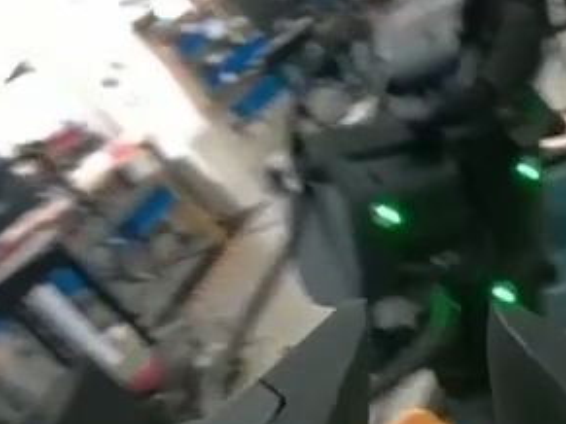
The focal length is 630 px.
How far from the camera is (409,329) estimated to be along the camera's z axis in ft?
0.96

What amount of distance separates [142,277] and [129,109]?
1187 millimetres

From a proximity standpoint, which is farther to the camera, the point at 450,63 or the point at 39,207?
the point at 39,207

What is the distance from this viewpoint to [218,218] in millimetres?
4457

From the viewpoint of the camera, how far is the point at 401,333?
29.4 cm

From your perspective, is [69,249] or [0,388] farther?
[69,249]

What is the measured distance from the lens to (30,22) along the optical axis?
13.835 ft

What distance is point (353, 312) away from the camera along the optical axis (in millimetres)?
99

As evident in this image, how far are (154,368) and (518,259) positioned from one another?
3.30 m

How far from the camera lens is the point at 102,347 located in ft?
11.77

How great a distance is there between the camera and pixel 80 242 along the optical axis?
3.64m

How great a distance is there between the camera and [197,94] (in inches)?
180.91

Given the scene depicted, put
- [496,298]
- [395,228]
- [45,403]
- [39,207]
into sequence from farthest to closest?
[39,207]
[45,403]
[496,298]
[395,228]

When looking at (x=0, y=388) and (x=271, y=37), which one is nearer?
(x=0, y=388)

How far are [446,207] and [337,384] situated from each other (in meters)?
0.20

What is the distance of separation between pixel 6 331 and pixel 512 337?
11.535 feet

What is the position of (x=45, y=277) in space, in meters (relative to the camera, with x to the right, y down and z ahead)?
(-1.171, 0.329, 3.357)

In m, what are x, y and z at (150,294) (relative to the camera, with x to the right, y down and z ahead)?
(-0.778, 0.501, 3.957)

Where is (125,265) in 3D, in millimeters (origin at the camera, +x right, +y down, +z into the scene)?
(-918, 320, 3930)

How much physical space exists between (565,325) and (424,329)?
0.29 metres

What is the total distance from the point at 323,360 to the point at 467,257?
8.27 inches

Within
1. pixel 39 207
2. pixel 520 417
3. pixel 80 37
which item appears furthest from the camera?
pixel 80 37

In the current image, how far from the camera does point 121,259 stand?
392.8cm
